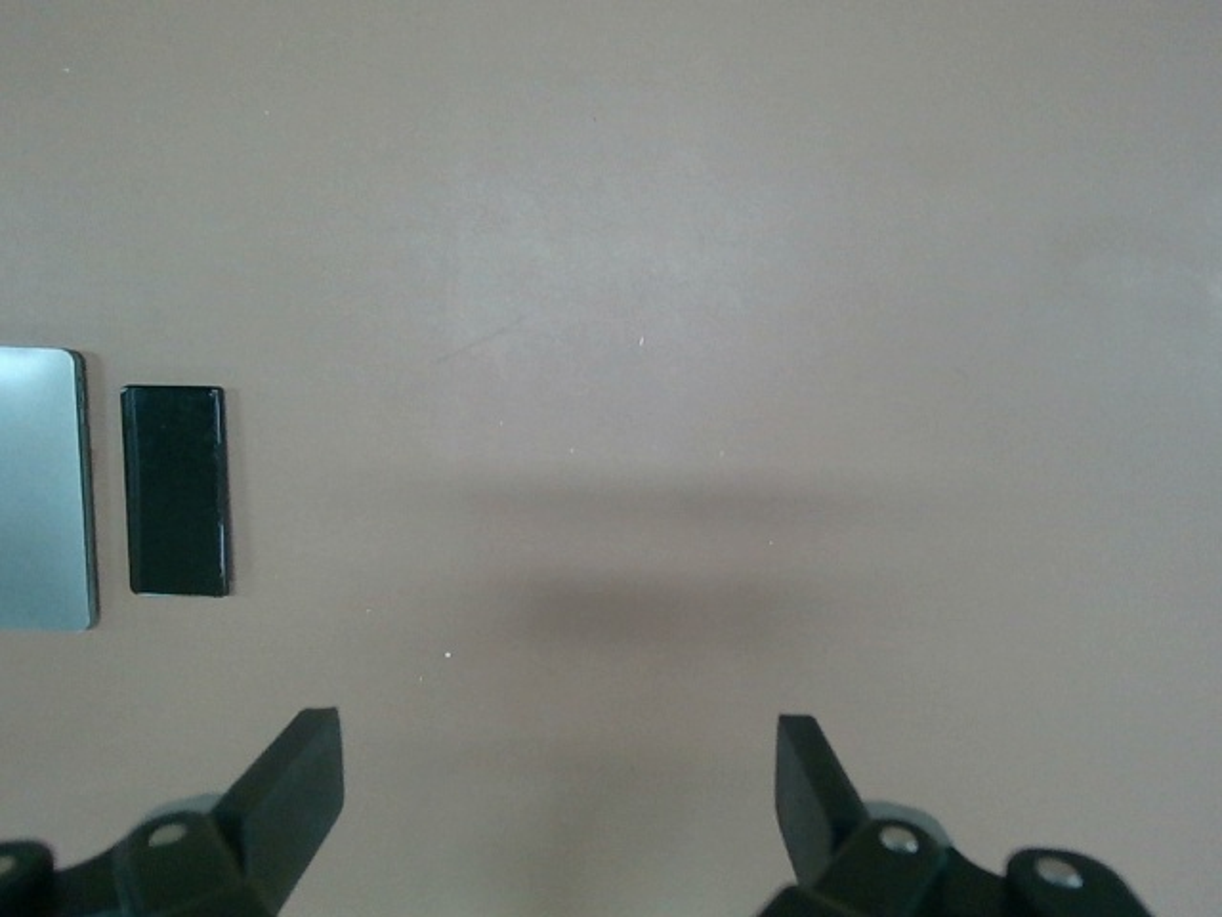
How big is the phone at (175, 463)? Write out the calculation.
Actual size ≈ 15.7 cm
Edge pixels: (172, 386), (181, 594)
Size in the image = √((181 − 172)² + (594 − 386)²) = 208 px
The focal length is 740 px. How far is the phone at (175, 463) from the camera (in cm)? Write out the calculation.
Depth = focal length × actual size / size in the image = 740 × 15.7 / 208 = 55.9 cm
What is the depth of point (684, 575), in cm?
55.6
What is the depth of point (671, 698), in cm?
56.7
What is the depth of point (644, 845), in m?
0.58
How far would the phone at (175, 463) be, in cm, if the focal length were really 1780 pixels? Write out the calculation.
Depth = focal length × actual size / size in the image = 1780 × 15.7 / 208 = 134.4 cm
